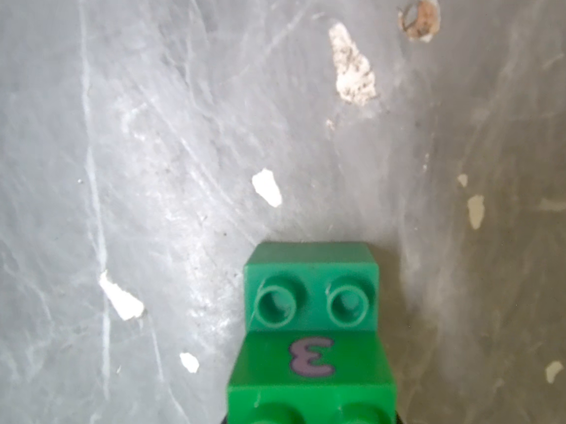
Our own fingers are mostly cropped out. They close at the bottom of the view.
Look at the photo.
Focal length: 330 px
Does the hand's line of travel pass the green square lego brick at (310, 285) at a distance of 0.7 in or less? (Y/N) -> N.
